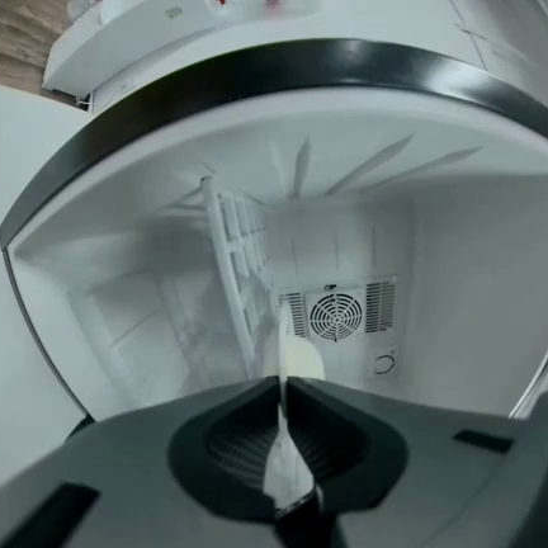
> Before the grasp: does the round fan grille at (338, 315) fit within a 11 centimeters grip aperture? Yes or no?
Yes
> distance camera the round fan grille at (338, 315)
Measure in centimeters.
28.1
